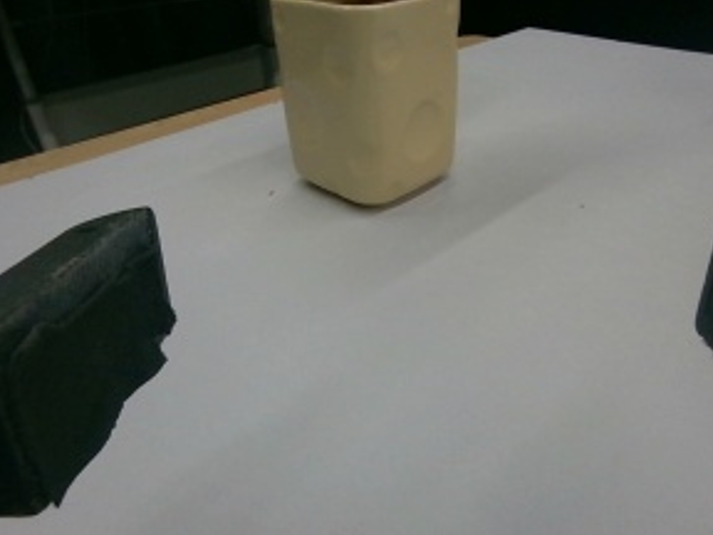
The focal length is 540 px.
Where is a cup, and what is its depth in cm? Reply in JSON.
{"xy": [370, 90], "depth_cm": 26.7}
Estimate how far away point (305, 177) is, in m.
0.330
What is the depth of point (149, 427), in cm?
18.8
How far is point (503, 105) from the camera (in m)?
0.462
